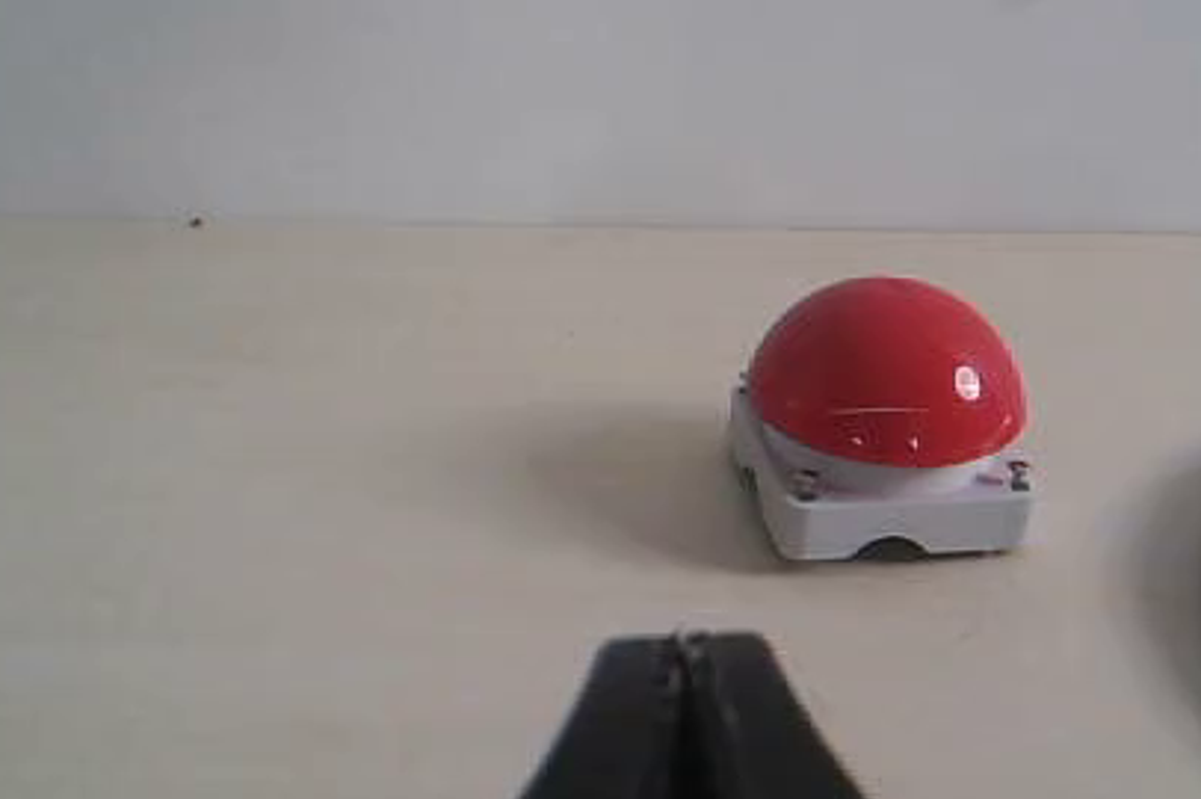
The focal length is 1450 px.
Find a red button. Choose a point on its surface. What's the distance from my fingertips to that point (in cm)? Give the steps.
Where the fingertips would meet: at (684, 742), depth ≈ 12.0 cm
Red button: at (891, 371), depth ≈ 45.6 cm
Ahead = object depth - fingertip depth = 45.6 - 12.0 = 33.6 cm
Right of the fingertips ≈ 7.0 cm
Down from the fingertips ≈ -2.7 cm
Distance = √(ahead² + right² + down²) = √(33.6² + 7.0² + (-2.7)²) = 34.4 cm
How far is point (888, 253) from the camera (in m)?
0.687
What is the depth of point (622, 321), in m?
0.619
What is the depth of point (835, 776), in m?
0.092
